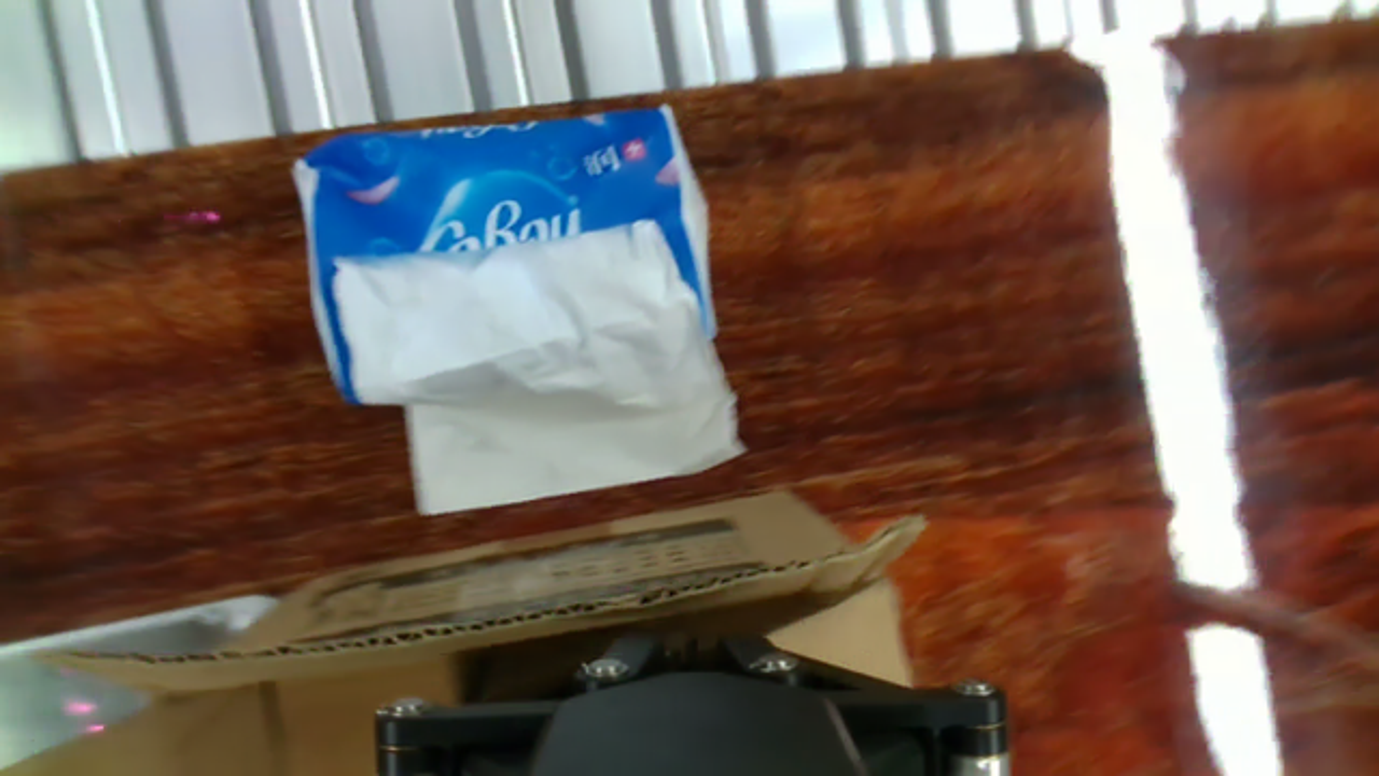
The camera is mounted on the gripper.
| the blue-and-white tissue packet physical width | 6 in. |
